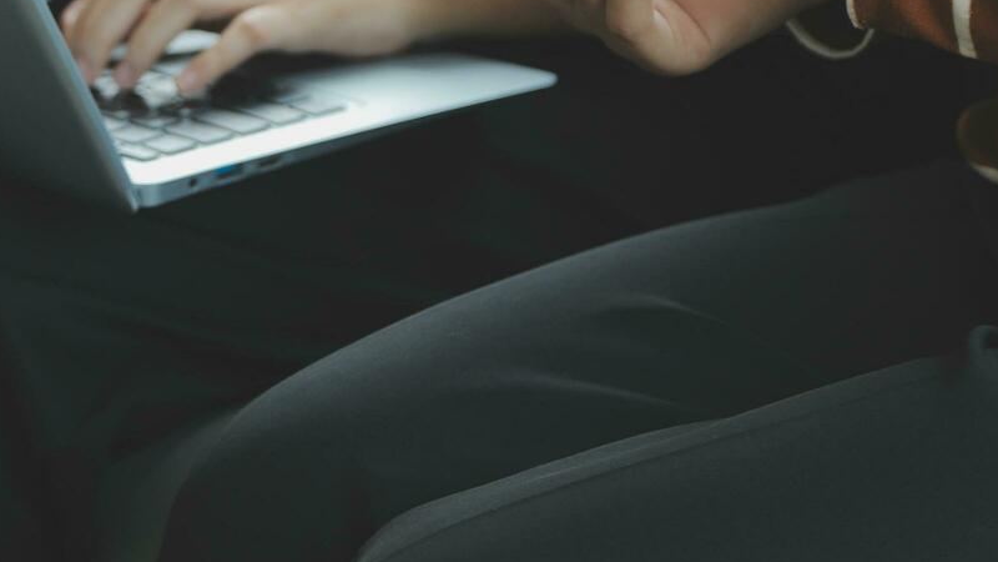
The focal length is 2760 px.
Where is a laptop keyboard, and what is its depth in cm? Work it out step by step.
Pixel: (203, 115)
Opposite edges: (104, 116), (346, 103)
Size in the image = sqrt((346 - 104)^2 + (116 - 103)^2) = 242 px
True size ≈ 9.8 cm
Distance = focal length * true size / size in the image = 2760 * 9.8 / 242 = 111.8 cm
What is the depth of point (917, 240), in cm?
100.8
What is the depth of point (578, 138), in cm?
113.9
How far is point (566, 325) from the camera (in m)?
0.976
